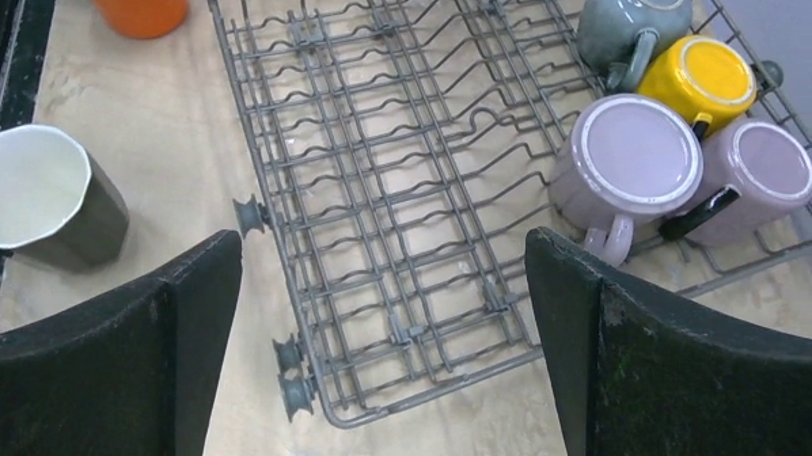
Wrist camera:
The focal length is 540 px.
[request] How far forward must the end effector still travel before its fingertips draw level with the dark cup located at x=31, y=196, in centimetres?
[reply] Approximately 14.0 centimetres.
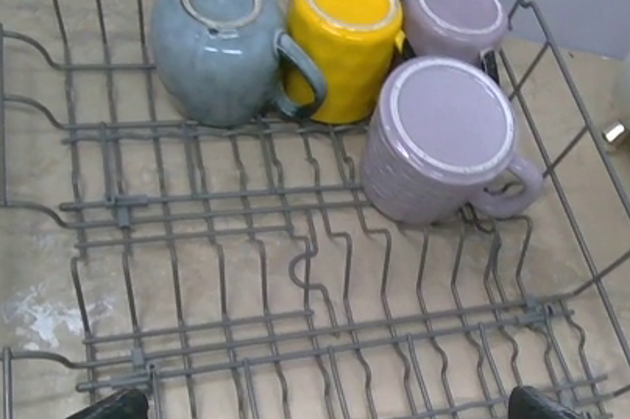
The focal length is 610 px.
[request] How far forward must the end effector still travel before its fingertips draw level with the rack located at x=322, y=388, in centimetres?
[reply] Approximately 15.1 centimetres.
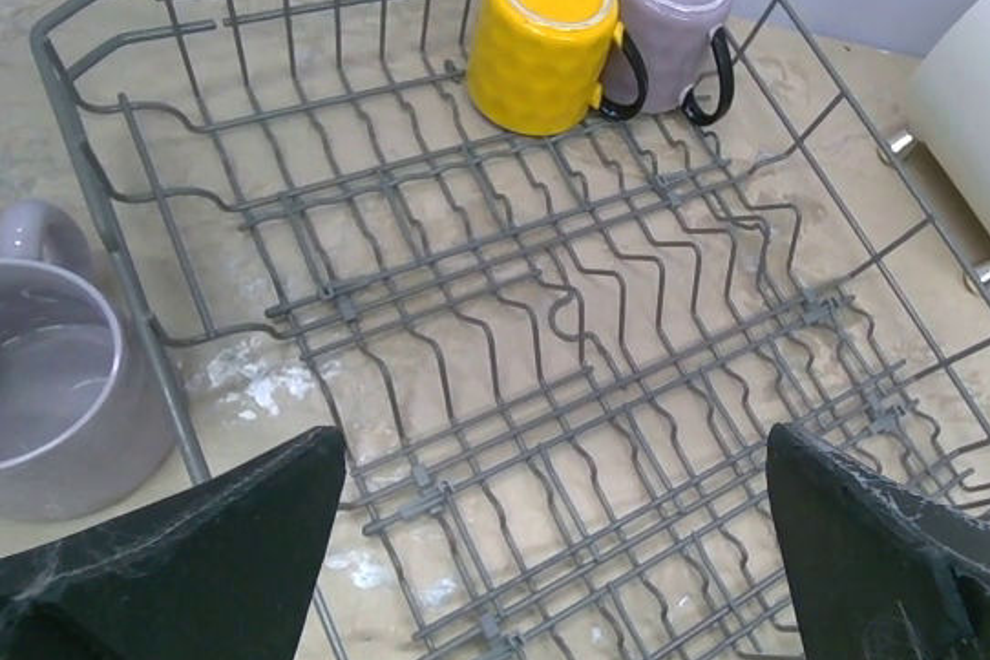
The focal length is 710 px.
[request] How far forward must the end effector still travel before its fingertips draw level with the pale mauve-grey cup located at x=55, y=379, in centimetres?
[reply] Approximately 13.7 centimetres.
